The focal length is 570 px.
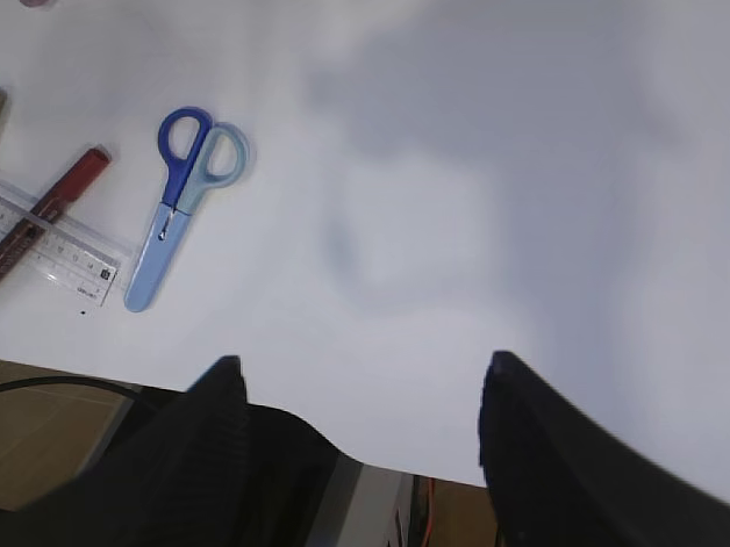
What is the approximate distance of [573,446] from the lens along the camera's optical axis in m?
0.083

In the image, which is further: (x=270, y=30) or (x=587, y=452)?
(x=270, y=30)

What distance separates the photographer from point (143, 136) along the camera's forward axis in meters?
0.323

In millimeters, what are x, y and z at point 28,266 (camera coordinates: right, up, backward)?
(-202, 4, -347)

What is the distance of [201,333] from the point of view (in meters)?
0.339

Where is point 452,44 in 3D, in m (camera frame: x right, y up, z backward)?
(0.045, 0.118, -0.290)

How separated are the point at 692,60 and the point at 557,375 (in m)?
0.172

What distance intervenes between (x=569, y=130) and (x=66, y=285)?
29.9 centimetres

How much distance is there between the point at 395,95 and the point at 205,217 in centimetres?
12.7

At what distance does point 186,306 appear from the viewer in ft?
1.108

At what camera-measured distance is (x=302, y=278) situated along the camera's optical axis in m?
0.324

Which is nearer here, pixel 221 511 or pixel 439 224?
pixel 221 511

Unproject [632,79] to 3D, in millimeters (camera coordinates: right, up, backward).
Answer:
(132, 96, -280)

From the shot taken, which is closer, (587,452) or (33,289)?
(587,452)

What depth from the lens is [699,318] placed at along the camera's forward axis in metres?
0.297

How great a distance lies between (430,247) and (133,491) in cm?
25.0

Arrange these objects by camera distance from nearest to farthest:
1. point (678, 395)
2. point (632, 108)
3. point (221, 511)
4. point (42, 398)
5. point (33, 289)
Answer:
point (221, 511)
point (632, 108)
point (678, 395)
point (33, 289)
point (42, 398)

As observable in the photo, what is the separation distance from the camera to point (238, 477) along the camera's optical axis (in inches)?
4.42

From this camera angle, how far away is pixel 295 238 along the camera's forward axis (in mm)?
321

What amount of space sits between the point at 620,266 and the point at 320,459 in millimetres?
520

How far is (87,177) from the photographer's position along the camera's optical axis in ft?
1.058

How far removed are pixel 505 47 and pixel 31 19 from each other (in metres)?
0.264

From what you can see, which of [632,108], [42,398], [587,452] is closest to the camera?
[587,452]
